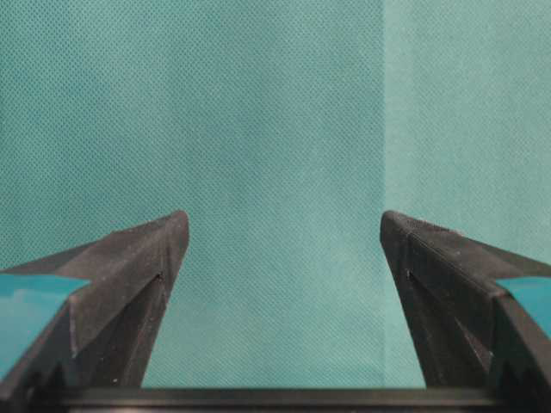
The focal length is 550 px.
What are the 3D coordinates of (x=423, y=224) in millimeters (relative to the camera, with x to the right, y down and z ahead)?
(41, 6, 142)

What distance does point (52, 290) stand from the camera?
9.8 centimetres

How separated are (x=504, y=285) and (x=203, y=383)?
0.522 feet

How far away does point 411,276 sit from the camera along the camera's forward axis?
13.9cm

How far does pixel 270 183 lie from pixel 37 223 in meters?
0.093

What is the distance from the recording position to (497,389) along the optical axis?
89mm

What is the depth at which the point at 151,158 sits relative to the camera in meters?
0.216

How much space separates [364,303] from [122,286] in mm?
131

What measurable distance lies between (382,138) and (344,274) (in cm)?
5.7

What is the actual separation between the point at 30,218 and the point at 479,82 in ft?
0.611

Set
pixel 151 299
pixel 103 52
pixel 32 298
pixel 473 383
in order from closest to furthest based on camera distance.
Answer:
pixel 32 298 → pixel 473 383 → pixel 151 299 → pixel 103 52

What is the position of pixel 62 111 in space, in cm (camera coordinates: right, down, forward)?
(-7.9, -3.6, 21.2)

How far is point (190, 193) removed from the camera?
218 mm

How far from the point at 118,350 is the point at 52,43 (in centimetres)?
13.2

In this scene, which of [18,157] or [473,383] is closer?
[473,383]

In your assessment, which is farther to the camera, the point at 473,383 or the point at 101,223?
the point at 101,223

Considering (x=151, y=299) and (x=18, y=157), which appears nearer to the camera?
(x=151, y=299)

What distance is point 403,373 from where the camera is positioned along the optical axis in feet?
0.757

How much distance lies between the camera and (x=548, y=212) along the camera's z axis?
0.226 metres

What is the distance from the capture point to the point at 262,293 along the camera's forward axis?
22.4 cm

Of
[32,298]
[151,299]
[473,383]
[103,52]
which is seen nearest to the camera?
[32,298]

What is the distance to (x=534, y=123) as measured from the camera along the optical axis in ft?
0.728

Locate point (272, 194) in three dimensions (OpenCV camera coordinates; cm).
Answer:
(0.3, -0.4, 22.0)
